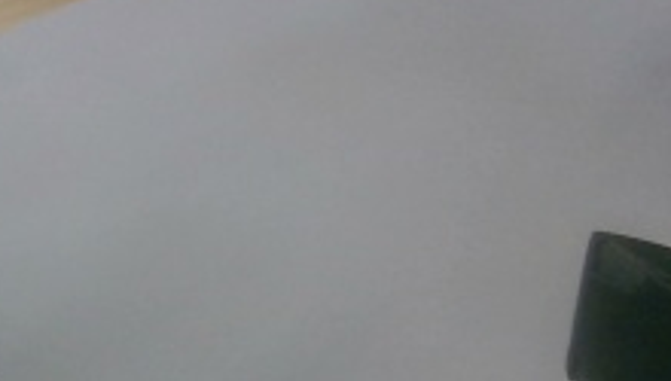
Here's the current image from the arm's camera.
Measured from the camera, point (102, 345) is 0.226 m away.
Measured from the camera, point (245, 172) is 0.304 m away.
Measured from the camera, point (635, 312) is 0.091 m away.
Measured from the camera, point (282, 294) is 0.253 m away.
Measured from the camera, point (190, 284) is 0.252 m away.
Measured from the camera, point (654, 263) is 0.091 m away.
